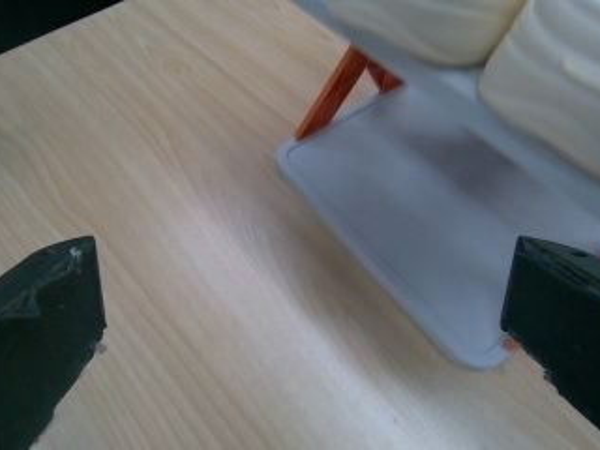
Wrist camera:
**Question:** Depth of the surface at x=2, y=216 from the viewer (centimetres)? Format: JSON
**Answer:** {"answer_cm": 33.4}

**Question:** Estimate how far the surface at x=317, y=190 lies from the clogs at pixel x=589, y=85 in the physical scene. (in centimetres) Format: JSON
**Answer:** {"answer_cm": 23.1}

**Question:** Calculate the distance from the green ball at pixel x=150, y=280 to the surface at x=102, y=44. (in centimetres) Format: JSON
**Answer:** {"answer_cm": null}

